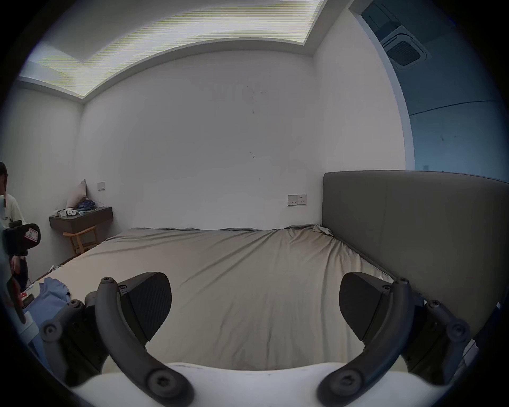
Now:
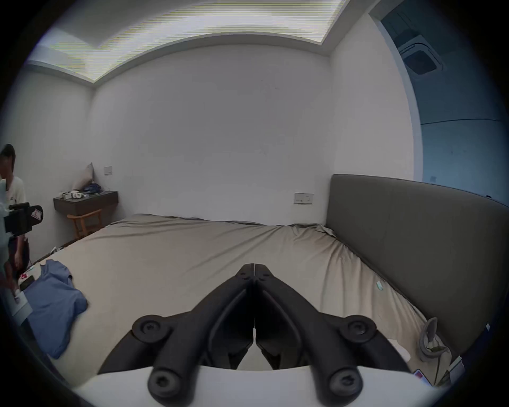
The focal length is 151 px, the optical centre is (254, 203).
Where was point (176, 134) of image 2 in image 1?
[165, 146]
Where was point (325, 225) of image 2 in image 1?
[321, 224]
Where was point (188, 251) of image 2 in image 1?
[184, 262]
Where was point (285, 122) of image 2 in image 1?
[273, 125]
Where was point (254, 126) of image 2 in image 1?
[241, 132]
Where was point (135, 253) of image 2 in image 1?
[132, 267]
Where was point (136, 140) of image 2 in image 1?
[126, 154]
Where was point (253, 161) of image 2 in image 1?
[243, 167]
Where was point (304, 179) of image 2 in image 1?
[296, 181]
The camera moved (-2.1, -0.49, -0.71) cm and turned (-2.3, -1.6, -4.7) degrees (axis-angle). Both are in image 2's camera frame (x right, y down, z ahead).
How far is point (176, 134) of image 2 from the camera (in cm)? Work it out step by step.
Match in image 1: (165, 146)
Lens distortion: too large to triangulate
Estimated depth: about 117.5 cm
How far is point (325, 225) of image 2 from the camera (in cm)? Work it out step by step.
Match in image 1: (321, 224)
Lens distortion: too large to triangulate
Estimated depth: about 131.6 cm
